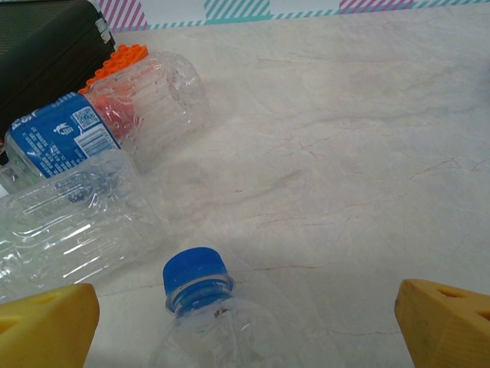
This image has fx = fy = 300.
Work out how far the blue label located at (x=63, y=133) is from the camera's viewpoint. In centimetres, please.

Looks like 18cm.

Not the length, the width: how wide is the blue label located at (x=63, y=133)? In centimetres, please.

5cm wide.

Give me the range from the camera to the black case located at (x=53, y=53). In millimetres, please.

I'd say 263mm.

